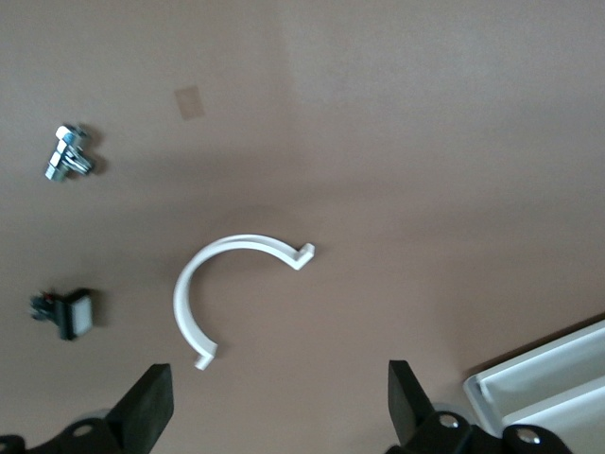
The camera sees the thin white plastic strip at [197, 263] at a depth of 39.0 cm.
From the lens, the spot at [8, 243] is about 40.0 cm away.
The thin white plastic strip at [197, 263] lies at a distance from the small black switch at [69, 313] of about 15.1 cm.
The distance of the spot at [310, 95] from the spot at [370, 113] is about 6.2 cm.
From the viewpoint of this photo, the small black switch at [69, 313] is 39.4 cm away.
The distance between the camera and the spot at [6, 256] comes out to 40.4 cm.
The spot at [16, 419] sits 47.1 cm from the camera.
